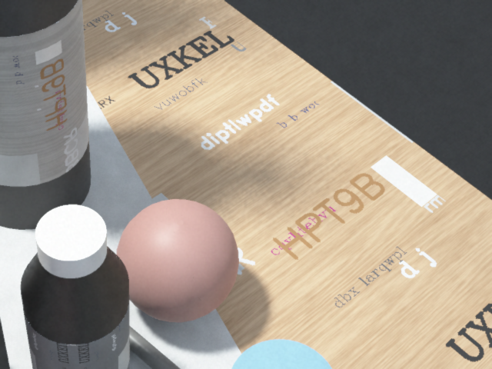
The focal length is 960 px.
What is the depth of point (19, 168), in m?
0.53
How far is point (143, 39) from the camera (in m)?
0.69
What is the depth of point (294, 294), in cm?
55.8
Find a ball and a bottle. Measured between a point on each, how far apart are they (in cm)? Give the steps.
Ball: at (178, 260), depth ≈ 48.9 cm
Bottle: at (76, 294), depth ≈ 41.8 cm
Offset in the image plane ≈ 4.1 cm
Depth offset = 48.9 - 41.8 = 7.1 cm
Straight-line distance = √(offset in the image plane² + depth offset²) = √(4.1² + 7.1²) = 8.2 cm
